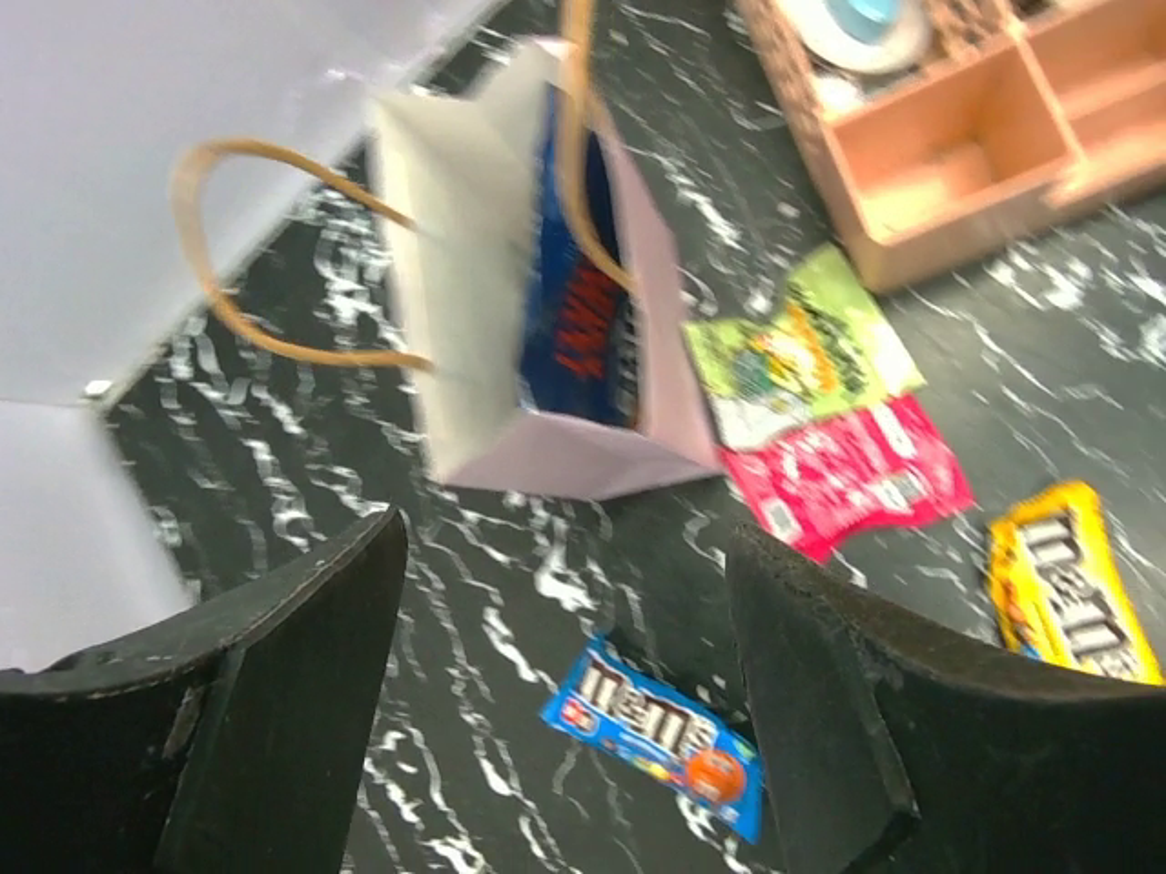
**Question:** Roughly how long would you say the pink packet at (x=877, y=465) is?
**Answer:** About 104 mm, I think.

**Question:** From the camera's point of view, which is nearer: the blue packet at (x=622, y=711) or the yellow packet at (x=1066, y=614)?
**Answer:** That would be the yellow packet.

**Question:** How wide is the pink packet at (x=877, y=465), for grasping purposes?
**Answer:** Best guess: 60 mm.

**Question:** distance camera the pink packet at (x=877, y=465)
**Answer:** Its depth is about 375 mm.

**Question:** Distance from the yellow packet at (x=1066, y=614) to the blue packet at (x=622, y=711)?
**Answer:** 222 mm

